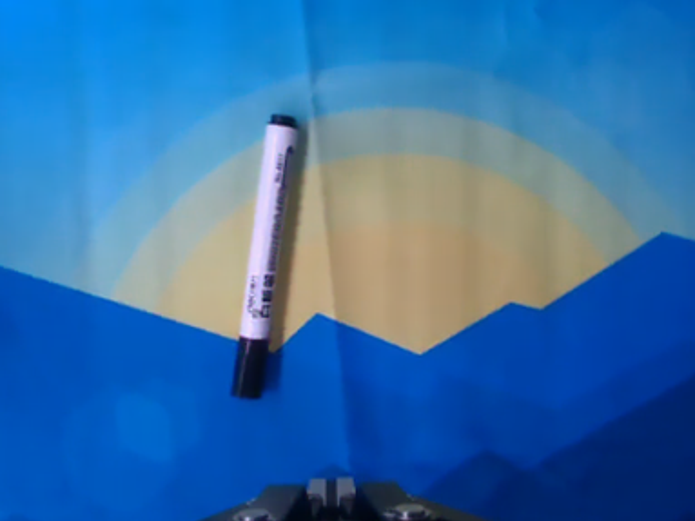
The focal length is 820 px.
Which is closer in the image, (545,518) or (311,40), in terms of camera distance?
(311,40)

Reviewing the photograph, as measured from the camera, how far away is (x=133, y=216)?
0.42m

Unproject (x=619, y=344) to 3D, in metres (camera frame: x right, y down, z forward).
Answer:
(0.147, 0.045, 0.444)

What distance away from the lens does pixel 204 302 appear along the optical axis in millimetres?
423

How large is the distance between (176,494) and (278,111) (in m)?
0.21

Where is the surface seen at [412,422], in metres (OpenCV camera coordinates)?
(0.035, 0.087, 0.438)

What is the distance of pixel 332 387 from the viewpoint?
43.2cm

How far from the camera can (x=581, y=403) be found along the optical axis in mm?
445

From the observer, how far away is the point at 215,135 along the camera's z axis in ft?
1.37

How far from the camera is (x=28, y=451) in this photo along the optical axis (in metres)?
0.42

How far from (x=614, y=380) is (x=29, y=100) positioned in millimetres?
337

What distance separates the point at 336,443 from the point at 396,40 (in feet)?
0.70

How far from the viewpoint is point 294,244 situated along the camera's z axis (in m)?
0.42

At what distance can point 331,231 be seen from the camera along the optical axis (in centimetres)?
42.6

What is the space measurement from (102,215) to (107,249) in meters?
0.02

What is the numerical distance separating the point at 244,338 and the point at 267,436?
0.06 meters

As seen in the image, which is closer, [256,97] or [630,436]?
[256,97]

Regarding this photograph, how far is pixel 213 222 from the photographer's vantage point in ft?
1.38

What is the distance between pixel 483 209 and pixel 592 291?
74 mm

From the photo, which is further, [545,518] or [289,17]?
[545,518]

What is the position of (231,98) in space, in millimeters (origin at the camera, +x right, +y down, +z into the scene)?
(-59, -82, 416)
